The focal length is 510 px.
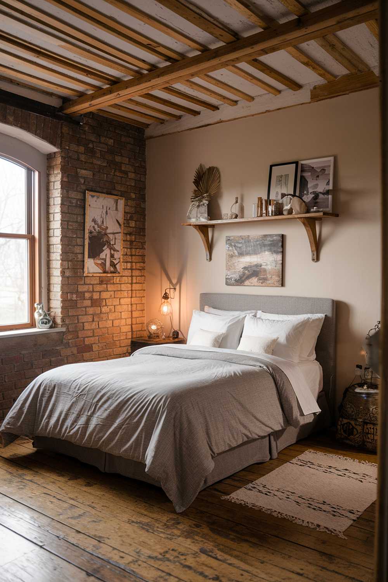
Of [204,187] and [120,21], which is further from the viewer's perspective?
[204,187]

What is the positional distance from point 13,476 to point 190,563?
1.57 metres

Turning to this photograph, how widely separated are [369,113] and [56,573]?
3968mm

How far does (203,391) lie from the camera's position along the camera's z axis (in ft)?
10.6

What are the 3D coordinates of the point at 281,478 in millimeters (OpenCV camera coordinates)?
(586, 1253, 3418)

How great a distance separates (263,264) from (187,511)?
2626 mm

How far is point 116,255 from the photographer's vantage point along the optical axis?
5562 millimetres

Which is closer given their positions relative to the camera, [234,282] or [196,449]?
[196,449]

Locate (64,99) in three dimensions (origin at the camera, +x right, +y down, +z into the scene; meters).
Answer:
(-1.23, -1.83, 4.90)

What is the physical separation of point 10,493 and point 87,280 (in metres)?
2.49

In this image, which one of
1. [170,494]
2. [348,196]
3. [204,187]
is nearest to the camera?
[170,494]

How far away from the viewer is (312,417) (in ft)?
13.0

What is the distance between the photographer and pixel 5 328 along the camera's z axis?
479 centimetres

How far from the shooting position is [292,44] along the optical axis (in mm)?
3441

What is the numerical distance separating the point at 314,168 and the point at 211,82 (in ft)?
3.86

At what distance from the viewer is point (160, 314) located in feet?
19.1

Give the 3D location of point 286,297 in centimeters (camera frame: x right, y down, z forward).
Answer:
(86, 6, 478)

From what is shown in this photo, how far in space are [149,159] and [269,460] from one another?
3643 millimetres

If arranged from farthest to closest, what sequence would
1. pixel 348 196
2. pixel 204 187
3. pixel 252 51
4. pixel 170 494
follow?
1. pixel 204 187
2. pixel 348 196
3. pixel 252 51
4. pixel 170 494

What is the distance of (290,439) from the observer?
4.07 m

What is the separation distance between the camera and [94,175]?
5.29 metres

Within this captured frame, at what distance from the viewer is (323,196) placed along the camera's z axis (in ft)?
14.9

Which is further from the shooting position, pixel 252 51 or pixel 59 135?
pixel 59 135
